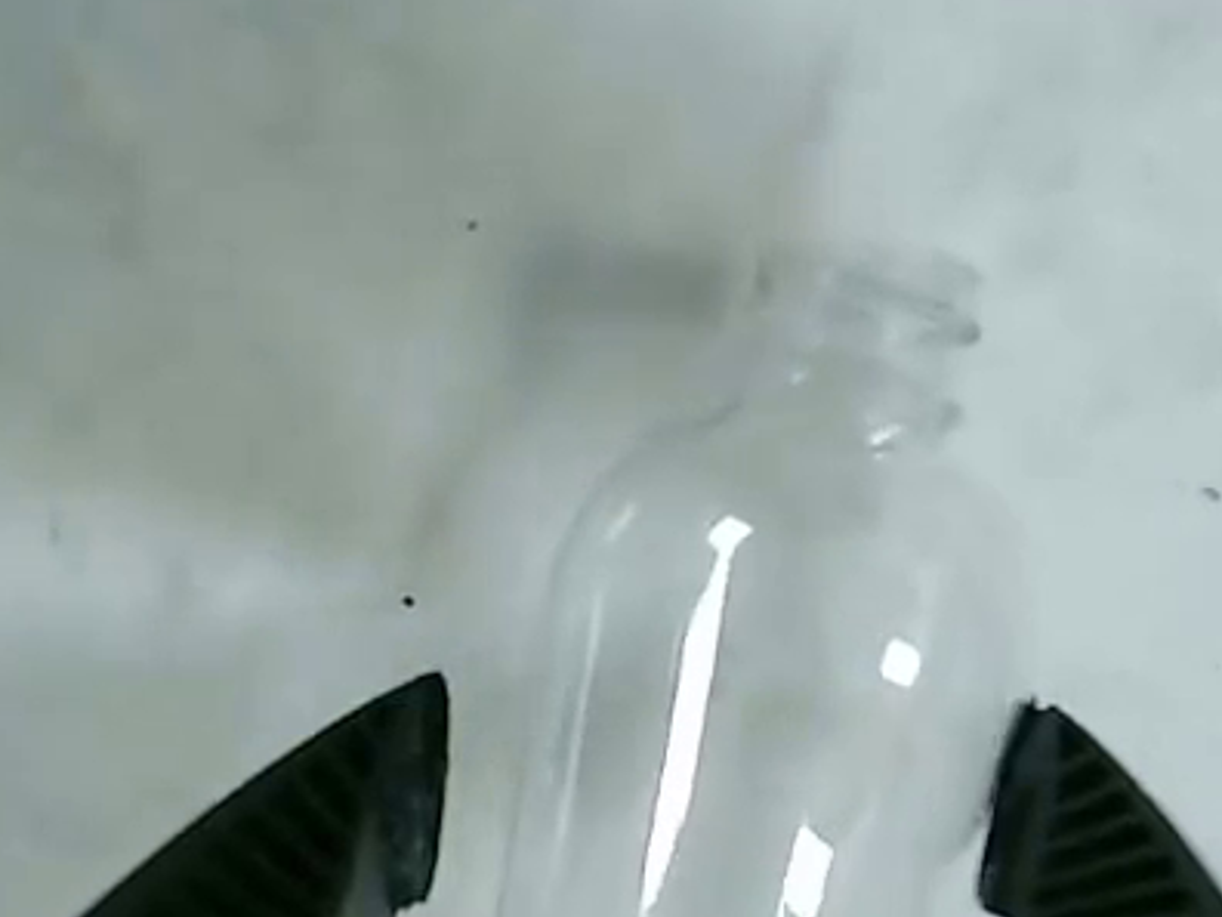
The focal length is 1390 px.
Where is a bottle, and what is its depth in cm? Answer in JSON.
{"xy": [779, 671], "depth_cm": 14.7}
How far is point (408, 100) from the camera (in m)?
0.124
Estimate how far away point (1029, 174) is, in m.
0.136
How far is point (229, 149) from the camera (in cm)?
12.3
